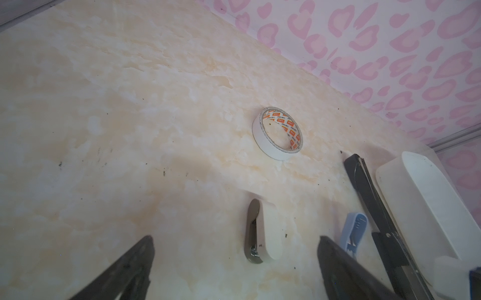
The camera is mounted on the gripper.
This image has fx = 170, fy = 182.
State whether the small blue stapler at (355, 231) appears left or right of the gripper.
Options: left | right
right

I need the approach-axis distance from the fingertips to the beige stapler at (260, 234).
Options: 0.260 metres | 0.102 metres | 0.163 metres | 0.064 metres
0.064 metres

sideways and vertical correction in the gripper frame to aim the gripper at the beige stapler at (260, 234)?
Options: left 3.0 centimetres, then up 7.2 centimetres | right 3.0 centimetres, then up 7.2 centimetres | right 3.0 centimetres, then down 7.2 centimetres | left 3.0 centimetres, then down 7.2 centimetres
right 3.0 centimetres, then down 7.2 centimetres

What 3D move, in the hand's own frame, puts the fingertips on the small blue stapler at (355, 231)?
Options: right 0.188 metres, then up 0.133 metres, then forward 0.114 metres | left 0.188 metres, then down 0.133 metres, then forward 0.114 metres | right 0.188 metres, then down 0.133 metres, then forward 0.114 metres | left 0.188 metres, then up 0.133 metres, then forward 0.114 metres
right 0.188 metres, then down 0.133 metres, then forward 0.114 metres

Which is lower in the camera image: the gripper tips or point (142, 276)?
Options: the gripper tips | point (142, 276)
point (142, 276)

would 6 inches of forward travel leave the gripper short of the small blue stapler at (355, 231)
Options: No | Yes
No

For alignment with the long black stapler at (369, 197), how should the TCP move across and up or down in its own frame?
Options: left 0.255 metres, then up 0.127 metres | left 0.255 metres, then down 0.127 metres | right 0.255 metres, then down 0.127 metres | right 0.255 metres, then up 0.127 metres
right 0.255 metres, then down 0.127 metres

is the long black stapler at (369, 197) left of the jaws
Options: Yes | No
No

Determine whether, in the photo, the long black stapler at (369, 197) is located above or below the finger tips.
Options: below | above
above

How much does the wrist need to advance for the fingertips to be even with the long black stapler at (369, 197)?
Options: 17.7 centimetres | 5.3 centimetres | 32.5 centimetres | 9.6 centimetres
17.7 centimetres

